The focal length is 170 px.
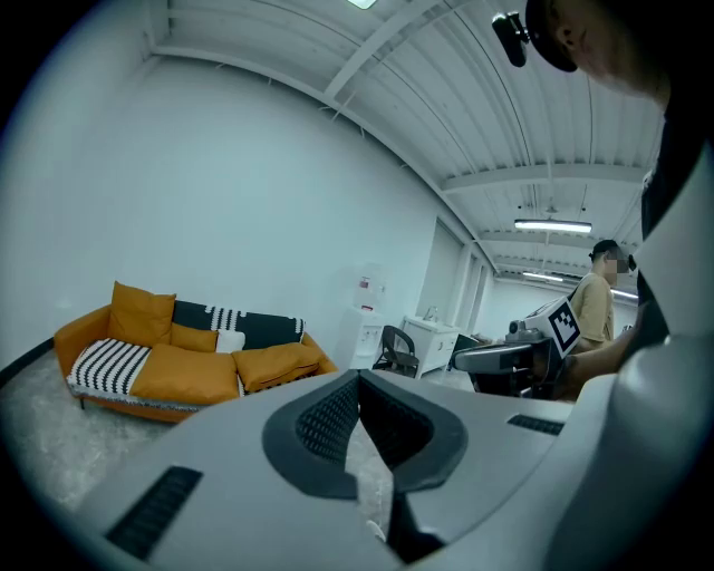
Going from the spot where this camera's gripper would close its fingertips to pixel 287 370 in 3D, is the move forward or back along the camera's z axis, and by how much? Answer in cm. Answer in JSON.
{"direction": "forward", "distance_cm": 73.4}

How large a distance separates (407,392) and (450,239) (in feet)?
12.37

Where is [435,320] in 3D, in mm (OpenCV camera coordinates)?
(1333, 583, 2636)

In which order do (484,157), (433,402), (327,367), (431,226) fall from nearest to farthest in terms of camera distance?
(433,402)
(327,367)
(484,157)
(431,226)

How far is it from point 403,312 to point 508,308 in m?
4.67

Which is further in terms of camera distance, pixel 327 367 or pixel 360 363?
pixel 360 363

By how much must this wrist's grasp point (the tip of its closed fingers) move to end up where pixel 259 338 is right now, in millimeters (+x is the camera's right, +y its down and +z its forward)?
(-773, 365, 1090)

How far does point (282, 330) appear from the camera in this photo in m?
1.33

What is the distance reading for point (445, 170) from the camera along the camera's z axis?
1960mm

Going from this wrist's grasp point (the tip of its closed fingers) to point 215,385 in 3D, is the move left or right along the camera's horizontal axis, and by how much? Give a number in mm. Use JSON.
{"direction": "left", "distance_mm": 657}

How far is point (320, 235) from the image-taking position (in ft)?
4.90

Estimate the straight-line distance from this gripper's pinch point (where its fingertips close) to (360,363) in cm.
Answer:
159.7

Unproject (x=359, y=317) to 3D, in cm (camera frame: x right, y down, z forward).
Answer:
(3.5, 28.9, 152.6)

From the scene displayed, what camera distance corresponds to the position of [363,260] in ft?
5.88

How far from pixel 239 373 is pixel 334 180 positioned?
1.73 metres

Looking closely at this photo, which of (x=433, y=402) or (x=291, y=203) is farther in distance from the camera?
(x=291, y=203)

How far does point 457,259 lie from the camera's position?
11.453 ft

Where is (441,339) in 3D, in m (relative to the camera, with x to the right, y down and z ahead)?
(1.183, 0.747, 2.136)

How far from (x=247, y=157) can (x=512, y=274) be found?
698.9cm

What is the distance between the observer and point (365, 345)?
5.071ft

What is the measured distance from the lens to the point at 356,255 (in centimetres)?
173.5

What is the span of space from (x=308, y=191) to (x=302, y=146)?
1.484 feet

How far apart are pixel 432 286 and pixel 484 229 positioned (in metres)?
2.03

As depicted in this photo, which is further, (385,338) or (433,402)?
(385,338)

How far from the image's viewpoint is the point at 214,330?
1.00 metres

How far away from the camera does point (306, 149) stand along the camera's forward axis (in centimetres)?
127.2

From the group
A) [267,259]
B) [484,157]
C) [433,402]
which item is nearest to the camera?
[433,402]
